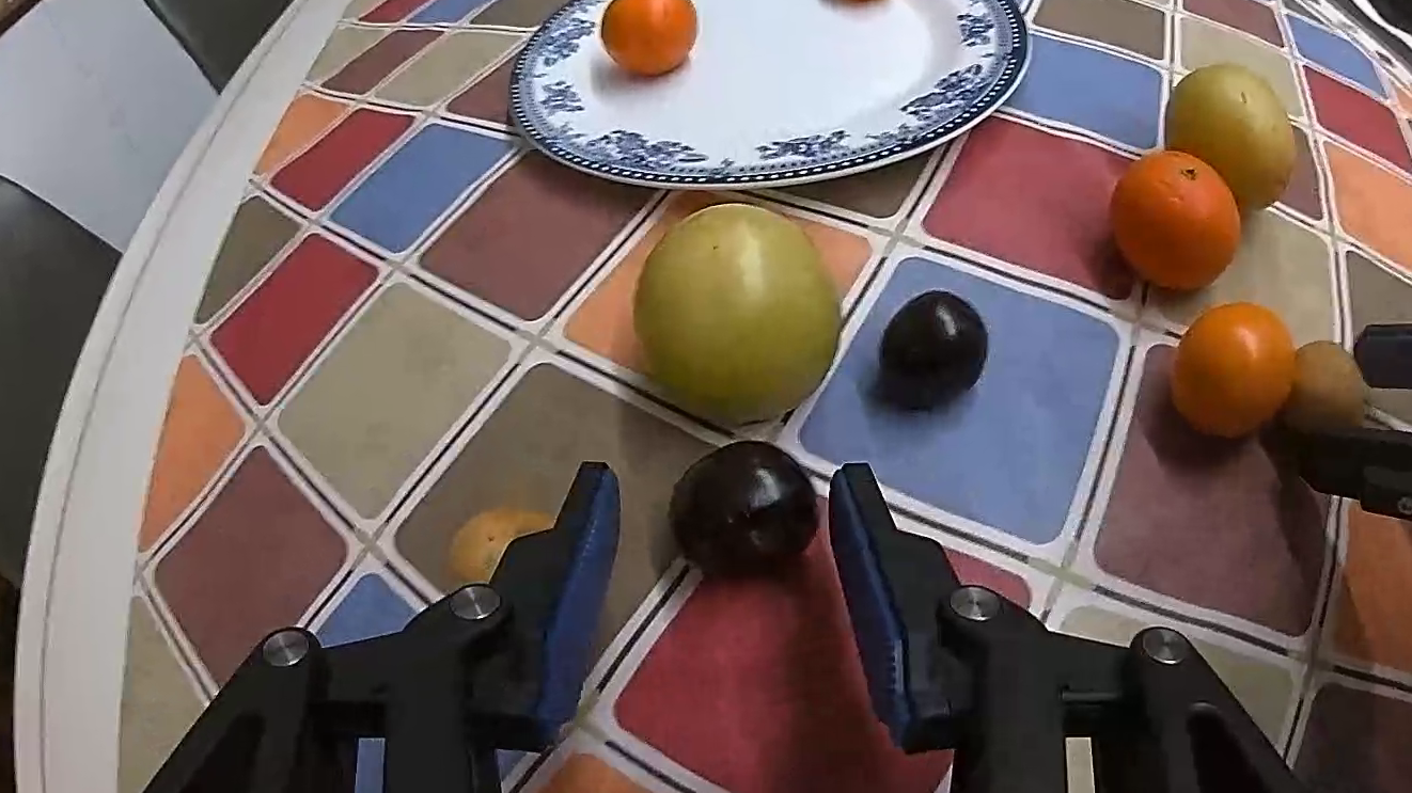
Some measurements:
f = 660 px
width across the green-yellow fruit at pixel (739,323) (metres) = 0.044
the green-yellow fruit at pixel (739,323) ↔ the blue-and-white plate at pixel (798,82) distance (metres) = 0.142
